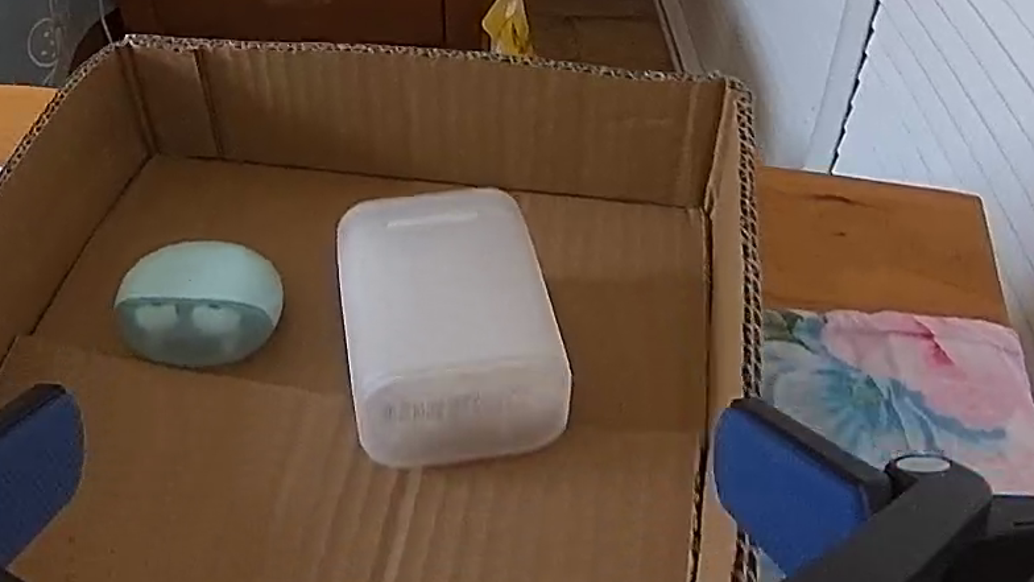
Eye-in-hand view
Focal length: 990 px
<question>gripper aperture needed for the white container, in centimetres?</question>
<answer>Somewhere near 6.3 cm.</answer>
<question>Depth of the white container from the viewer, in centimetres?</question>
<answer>The white container sits about 28.4 cm away.</answer>
